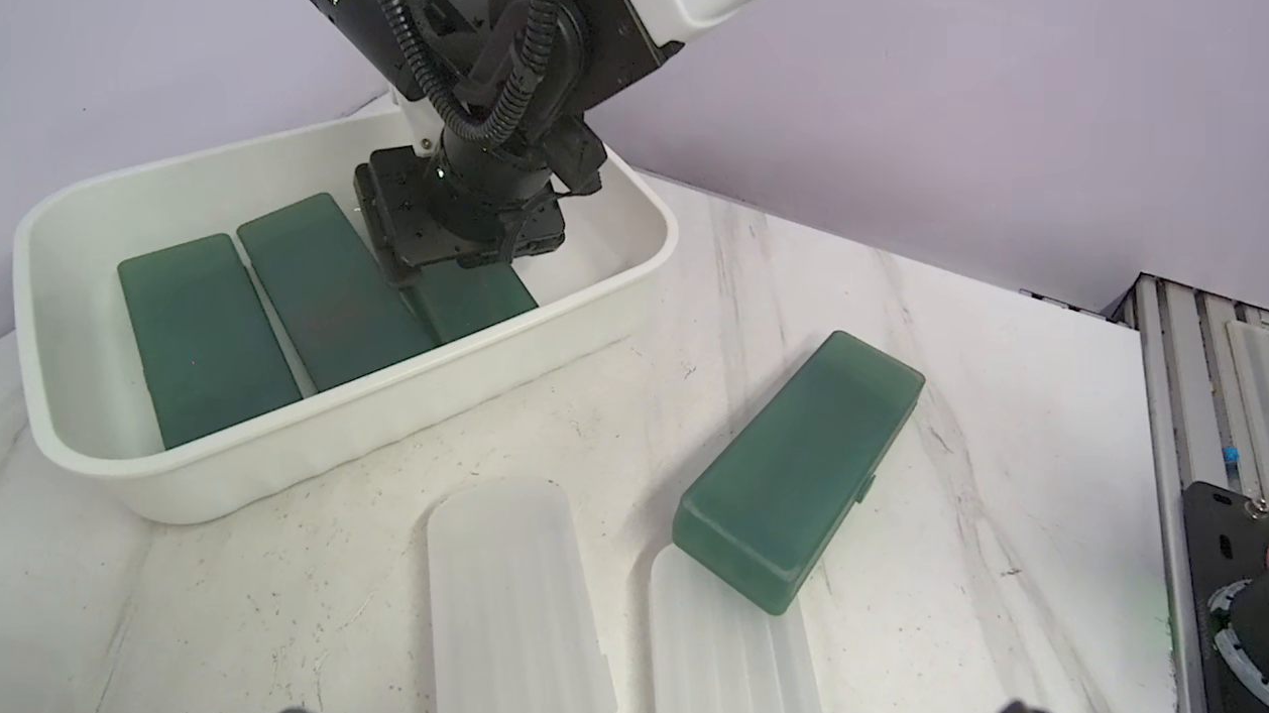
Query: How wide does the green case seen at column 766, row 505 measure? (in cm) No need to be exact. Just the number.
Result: 7
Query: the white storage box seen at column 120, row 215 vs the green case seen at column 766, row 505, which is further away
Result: white storage box
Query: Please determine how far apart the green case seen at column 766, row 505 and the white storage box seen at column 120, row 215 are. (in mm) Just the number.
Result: 442
